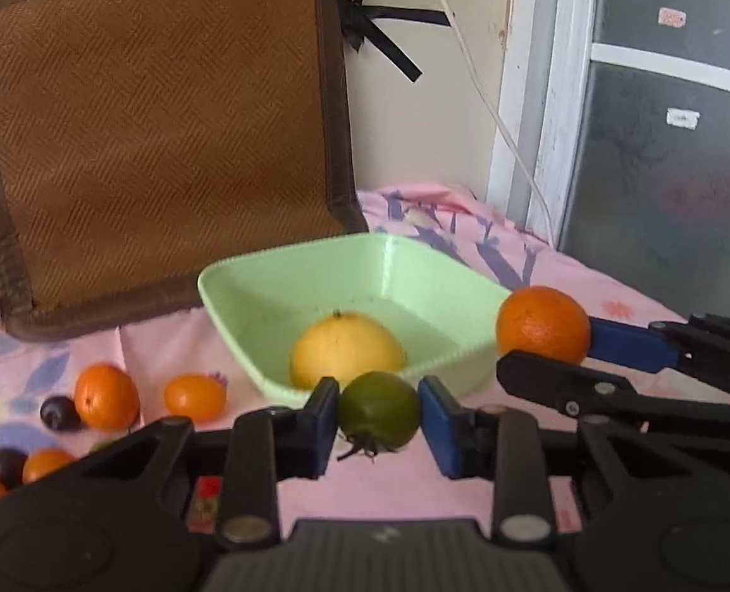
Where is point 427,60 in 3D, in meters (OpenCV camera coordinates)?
(0.075, -0.288, 0.525)

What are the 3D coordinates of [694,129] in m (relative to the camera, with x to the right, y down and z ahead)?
(0.362, -0.182, 0.403)

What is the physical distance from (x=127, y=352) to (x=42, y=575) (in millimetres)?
293

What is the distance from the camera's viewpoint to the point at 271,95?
0.421m

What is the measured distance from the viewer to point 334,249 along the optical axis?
1.218ft

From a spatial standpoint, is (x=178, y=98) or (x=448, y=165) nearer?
(x=178, y=98)

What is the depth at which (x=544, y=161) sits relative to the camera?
58.5 centimetres

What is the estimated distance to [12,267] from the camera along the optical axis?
1.162ft

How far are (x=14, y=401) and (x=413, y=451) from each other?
0.863 ft

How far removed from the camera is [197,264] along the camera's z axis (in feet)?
1.420

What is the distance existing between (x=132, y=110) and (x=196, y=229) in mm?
135

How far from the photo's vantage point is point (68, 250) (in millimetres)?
382

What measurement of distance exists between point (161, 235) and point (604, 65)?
54.3cm

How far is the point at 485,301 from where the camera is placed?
1.018 ft

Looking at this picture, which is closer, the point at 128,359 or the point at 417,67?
the point at 128,359

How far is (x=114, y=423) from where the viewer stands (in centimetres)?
22.7

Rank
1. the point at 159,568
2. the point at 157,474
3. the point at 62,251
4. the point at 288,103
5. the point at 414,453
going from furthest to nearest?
the point at 288,103 > the point at 62,251 > the point at 414,453 > the point at 157,474 > the point at 159,568

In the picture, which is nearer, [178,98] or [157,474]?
[157,474]

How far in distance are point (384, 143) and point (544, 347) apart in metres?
0.425

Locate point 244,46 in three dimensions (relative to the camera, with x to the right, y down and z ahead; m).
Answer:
(-0.115, -0.232, 0.387)

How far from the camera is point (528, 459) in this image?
0.080m

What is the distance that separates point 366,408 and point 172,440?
6.2cm

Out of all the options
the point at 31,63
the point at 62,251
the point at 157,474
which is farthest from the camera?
the point at 62,251
